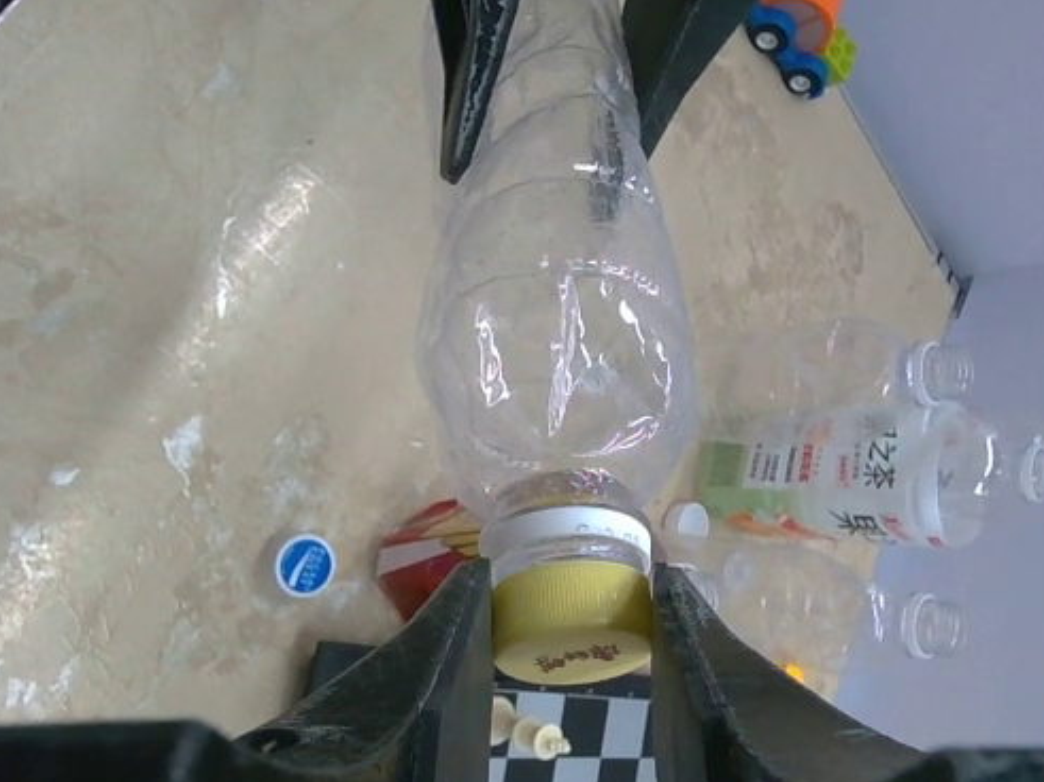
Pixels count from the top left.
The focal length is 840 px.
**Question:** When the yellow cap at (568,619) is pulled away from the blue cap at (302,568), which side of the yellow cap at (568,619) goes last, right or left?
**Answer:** left

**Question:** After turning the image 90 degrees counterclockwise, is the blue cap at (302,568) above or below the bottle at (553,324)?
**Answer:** below

